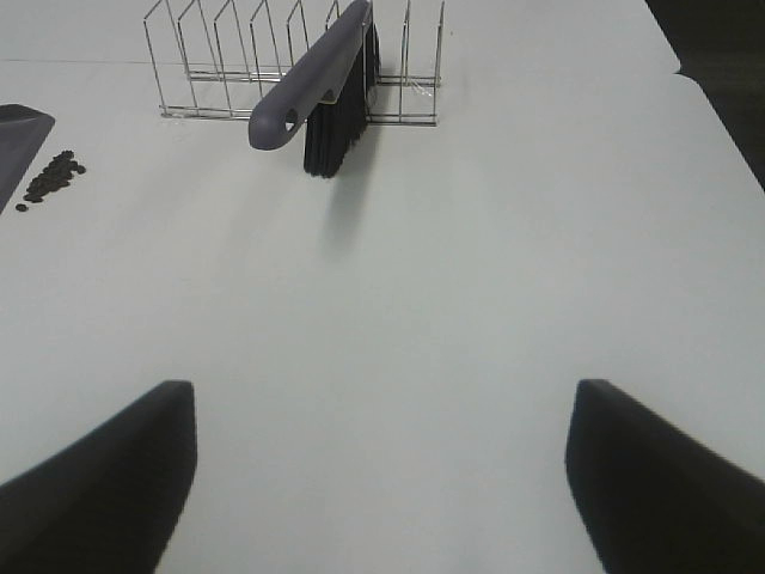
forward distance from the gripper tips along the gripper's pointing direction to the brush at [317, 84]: 39.1cm
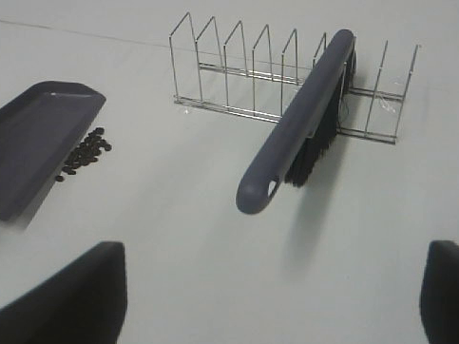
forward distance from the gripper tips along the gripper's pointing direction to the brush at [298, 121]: 32.9cm
